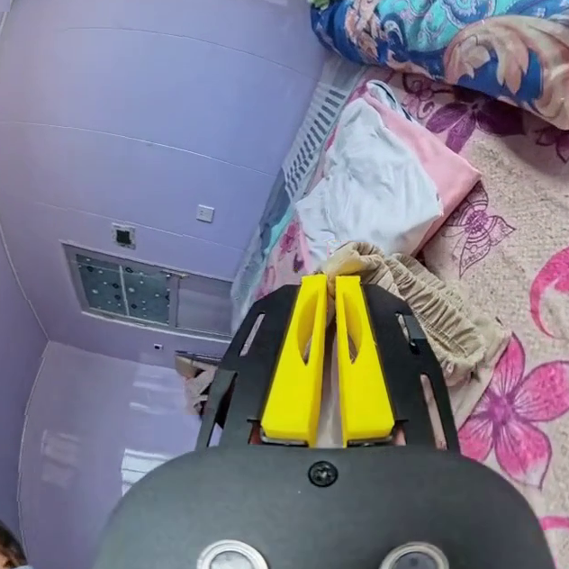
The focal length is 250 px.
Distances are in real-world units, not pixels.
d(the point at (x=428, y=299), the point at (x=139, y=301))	207.4 cm.
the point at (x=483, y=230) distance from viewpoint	16.6 cm.
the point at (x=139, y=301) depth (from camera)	182.1 cm.
